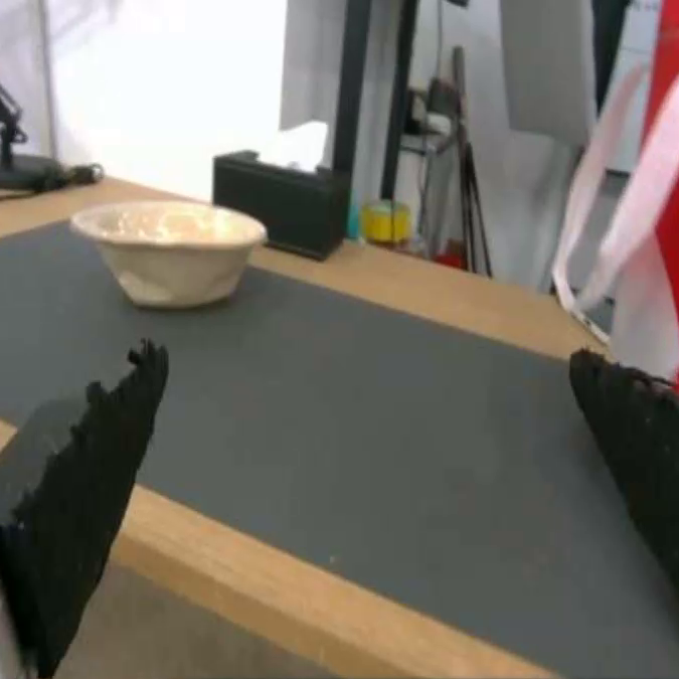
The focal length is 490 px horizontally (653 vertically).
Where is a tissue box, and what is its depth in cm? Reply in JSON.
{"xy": [301, 207], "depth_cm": 73.3}
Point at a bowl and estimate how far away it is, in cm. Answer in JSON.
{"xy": [174, 252], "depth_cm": 49.2}
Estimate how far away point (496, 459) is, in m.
0.418
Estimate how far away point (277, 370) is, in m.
0.482
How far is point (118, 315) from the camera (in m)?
0.524
